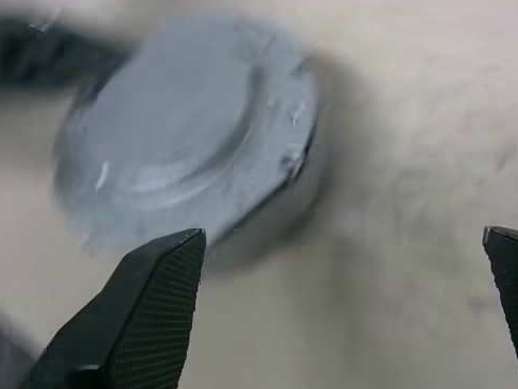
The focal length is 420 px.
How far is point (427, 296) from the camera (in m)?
0.128
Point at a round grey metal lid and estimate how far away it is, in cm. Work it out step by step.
Position in the image: (201, 125)
Edge pixels: (77, 226), (300, 45)
Span in the image = sqrt((300 - 77)**2 + (226 - 45)**2) = 287 px
Actual span ~ 9.1 cm
Distance from the camera = focal length * actual span / span in the image = 420 * 9.1 / 287 = 13.3 cm
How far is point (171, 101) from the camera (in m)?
0.134
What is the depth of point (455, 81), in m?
0.154
